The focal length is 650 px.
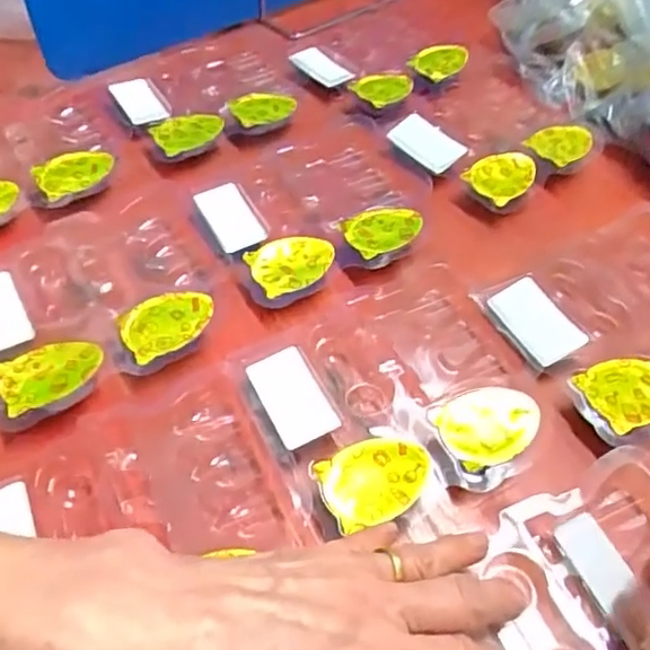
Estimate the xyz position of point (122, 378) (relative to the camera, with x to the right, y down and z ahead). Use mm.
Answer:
(-105, 28, 337)

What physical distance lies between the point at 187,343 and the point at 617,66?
1.362ft

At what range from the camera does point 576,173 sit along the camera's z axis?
1.541ft

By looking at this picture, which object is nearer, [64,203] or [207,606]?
[207,606]

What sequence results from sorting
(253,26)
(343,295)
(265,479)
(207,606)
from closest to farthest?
(207,606) → (265,479) → (343,295) → (253,26)

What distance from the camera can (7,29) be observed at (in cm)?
61.7

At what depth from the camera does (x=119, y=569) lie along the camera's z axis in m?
0.194

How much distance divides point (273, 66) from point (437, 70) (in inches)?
6.02

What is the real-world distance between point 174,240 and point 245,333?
9.8 cm

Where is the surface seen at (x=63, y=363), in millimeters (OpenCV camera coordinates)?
(-137, 20, 340)

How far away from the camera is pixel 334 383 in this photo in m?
0.355

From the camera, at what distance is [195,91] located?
55.2 centimetres

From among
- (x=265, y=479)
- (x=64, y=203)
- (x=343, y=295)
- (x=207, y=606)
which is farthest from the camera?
(x=64, y=203)

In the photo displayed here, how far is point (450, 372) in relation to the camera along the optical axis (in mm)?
363

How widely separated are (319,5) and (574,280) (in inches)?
16.96

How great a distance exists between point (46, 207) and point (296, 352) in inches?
8.38

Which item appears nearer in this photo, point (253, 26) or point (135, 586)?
point (135, 586)

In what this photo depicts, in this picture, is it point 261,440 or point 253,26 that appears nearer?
point 261,440

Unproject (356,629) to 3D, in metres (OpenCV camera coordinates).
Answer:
(0.009, 0.093, 0.198)

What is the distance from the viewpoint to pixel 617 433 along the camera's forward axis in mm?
319

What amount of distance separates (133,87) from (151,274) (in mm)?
198

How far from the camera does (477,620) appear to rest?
0.231 meters

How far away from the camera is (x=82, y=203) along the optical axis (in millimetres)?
440
